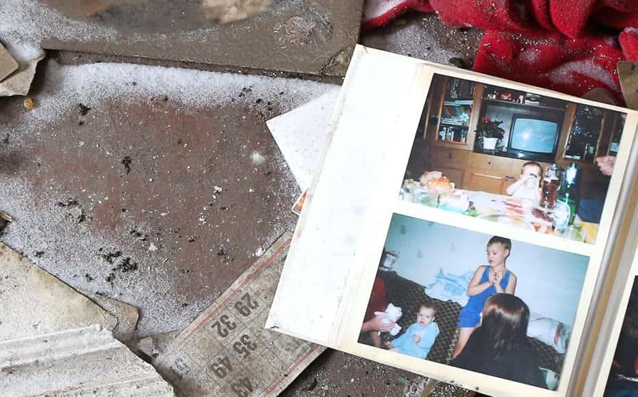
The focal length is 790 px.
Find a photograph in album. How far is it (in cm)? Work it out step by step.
Location: (474, 302)
Opposite edges: (375, 279), (572, 322)
Span in the image = √((572 − 375)² + (322 − 279)²) = 202 px
Real span ≈ 14.8 cm
Depth = focal length × real span ÷ span in the image = 790 × 14.8 ÷ 202 = 57.9 cm
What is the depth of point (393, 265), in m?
0.58
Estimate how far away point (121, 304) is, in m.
0.66
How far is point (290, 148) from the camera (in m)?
0.66
